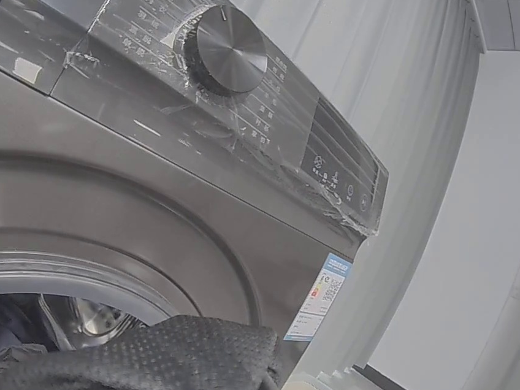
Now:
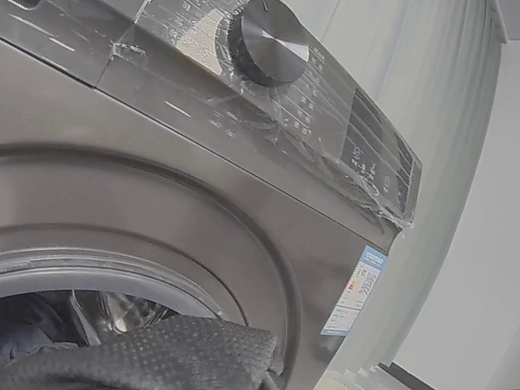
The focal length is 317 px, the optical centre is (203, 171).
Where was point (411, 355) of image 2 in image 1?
[384, 358]
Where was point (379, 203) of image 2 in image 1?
[342, 211]
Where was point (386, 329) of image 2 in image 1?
[359, 332]
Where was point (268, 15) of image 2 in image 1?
[225, 25]
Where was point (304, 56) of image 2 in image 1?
[262, 66]
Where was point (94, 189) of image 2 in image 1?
[48, 195]
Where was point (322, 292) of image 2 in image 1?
[284, 299]
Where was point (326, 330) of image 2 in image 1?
[289, 336]
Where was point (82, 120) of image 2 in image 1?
[36, 127]
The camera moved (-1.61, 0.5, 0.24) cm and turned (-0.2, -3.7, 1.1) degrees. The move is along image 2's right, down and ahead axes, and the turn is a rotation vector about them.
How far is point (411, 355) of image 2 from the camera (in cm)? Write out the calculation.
In image 1: (384, 358)
Lens distortion: too large to triangulate
Depth ≈ 176.7 cm
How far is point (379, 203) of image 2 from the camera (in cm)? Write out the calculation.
In image 1: (342, 211)
Lens distortion: too large to triangulate
Depth ≈ 29.5 cm
